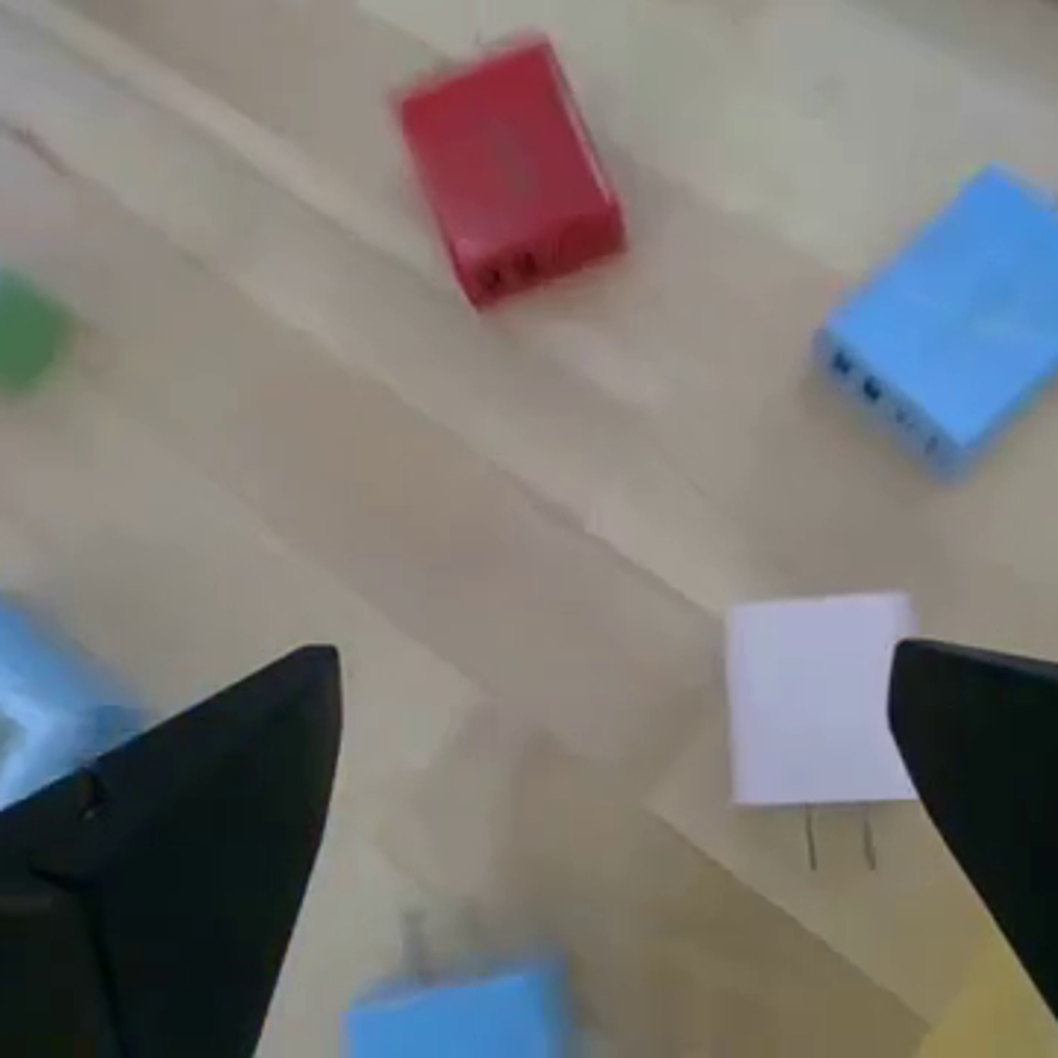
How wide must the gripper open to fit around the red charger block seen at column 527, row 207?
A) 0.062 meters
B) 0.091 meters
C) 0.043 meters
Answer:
C
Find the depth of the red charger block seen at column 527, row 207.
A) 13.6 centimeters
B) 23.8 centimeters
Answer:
B
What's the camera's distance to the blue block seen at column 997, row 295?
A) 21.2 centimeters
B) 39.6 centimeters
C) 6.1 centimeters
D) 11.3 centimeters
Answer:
A
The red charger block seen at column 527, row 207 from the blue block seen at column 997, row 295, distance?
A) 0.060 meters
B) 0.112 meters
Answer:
B
